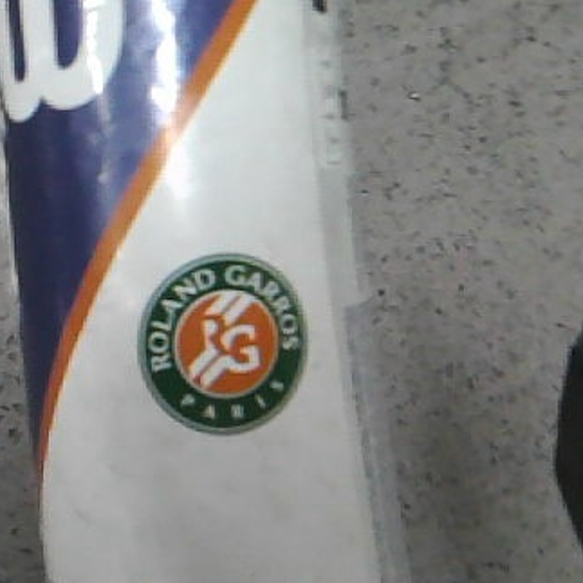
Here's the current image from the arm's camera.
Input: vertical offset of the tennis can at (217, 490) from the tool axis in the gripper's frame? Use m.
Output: down by 0.030
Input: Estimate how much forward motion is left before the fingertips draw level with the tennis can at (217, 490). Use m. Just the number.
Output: 0.024
